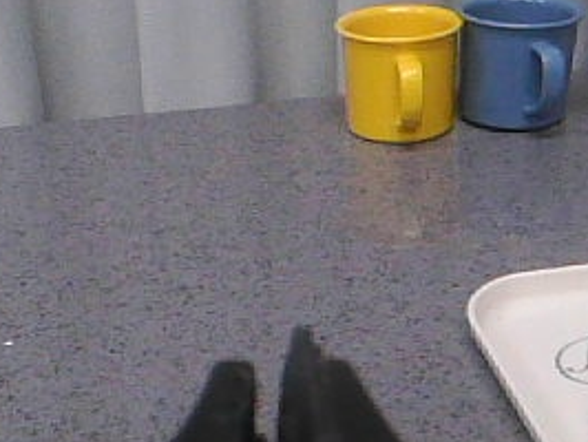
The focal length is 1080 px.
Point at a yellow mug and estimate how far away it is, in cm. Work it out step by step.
Location: (401, 45)
Opposite edges: (345, 72), (456, 72)
Apparent size = 456 - 345 = 111 px
True size ≈ 6.7 cm
Distance from the camera = focal length · true size / apparent size = 1080 · 6.7 / 111 = 65.2 cm
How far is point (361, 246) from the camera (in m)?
0.54
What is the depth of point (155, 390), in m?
0.43
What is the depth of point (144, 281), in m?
0.52
